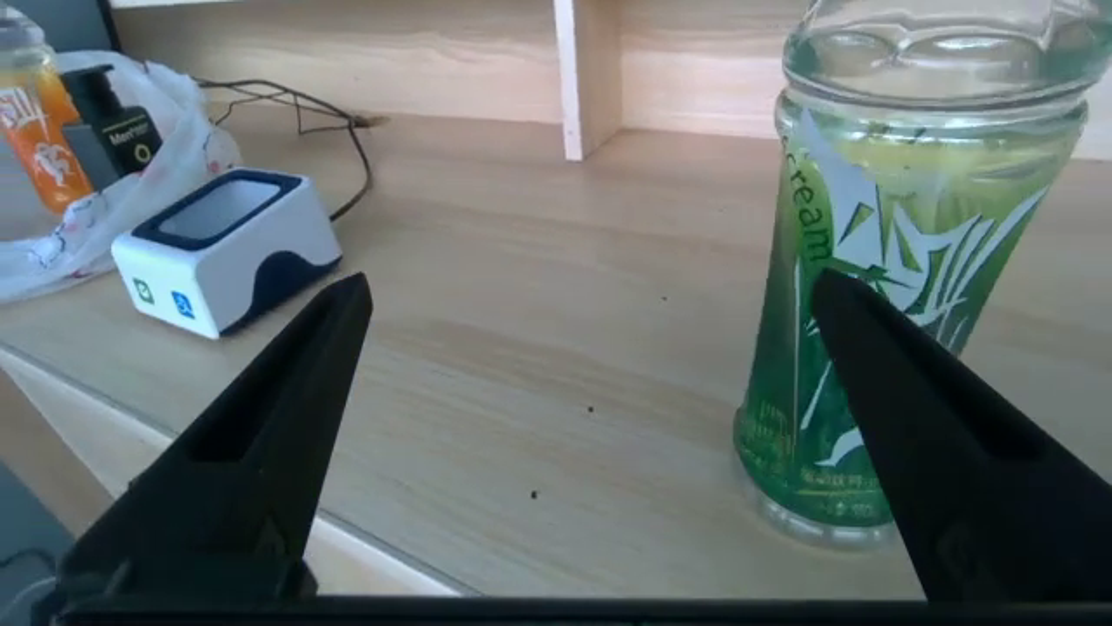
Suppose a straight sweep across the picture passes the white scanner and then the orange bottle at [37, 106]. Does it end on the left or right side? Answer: left
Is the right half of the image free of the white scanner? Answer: yes
